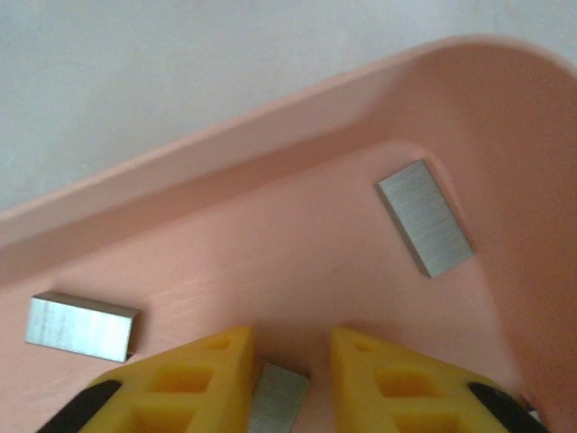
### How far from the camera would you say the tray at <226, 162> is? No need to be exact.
6 cm

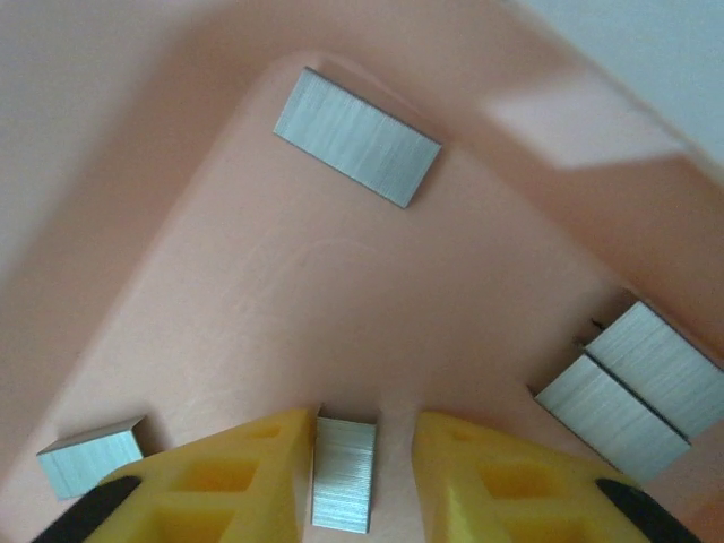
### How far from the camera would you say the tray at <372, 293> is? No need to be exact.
9 cm

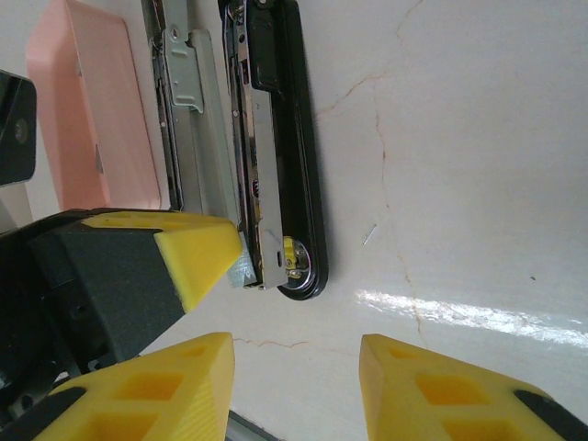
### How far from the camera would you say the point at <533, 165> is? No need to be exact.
13 cm

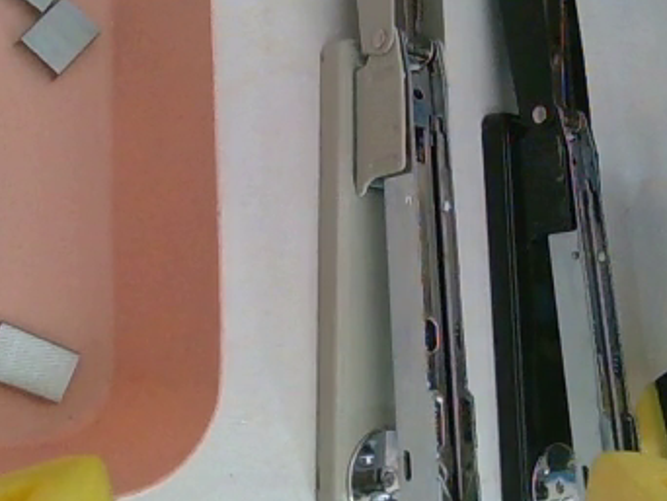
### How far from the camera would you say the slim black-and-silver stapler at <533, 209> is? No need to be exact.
27 cm

